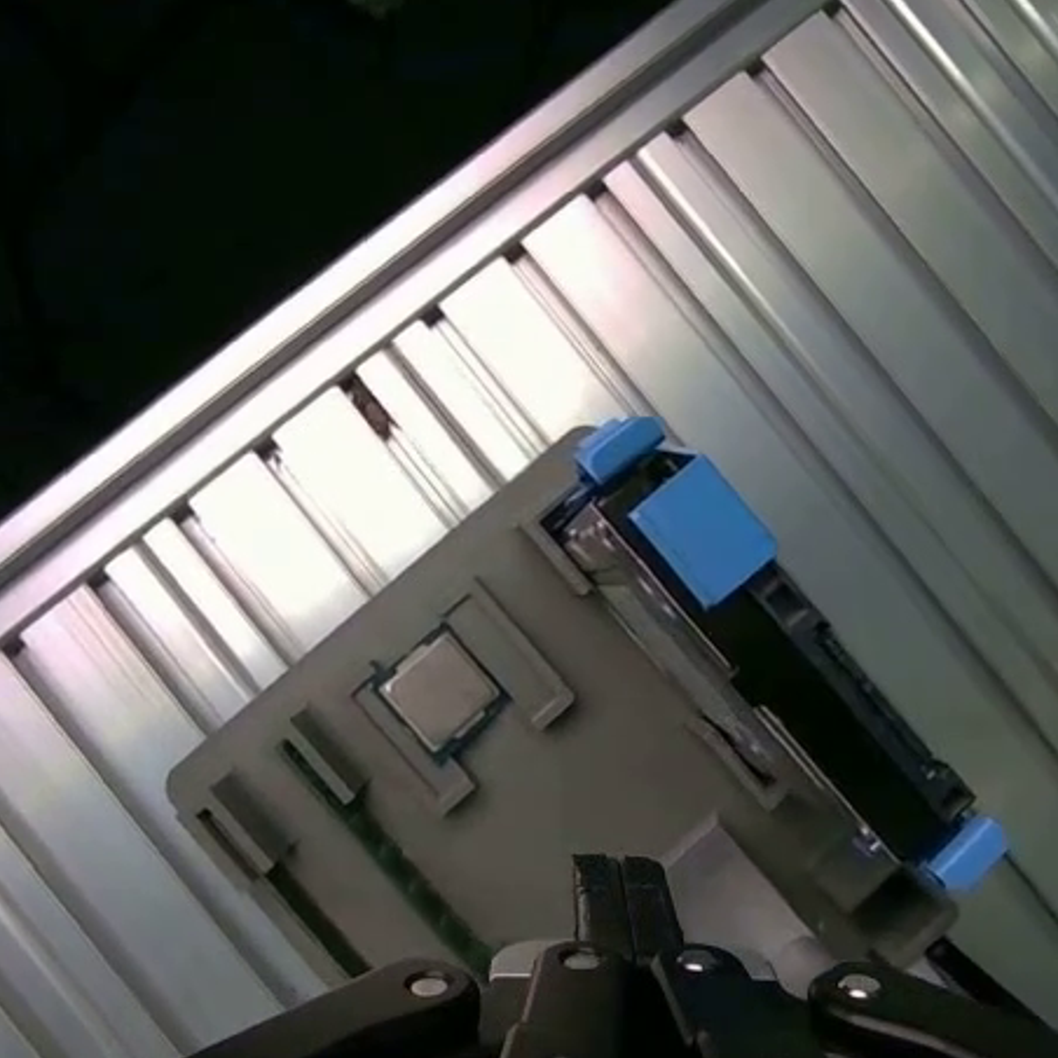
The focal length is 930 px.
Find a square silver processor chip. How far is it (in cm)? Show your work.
Location: (436, 691)
Opposite edges: (407, 655), (469, 726)
Size in pixels = sqrt((469 - 407)**2 + (726 - 655)**2) = 94 px
True size ~ 3.3 cm
Depth = focal length * true size / size in pixels = 930 * 3.3 / 94 = 32.6 cm
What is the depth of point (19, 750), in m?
0.341
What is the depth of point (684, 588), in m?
0.192
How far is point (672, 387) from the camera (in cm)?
35.4
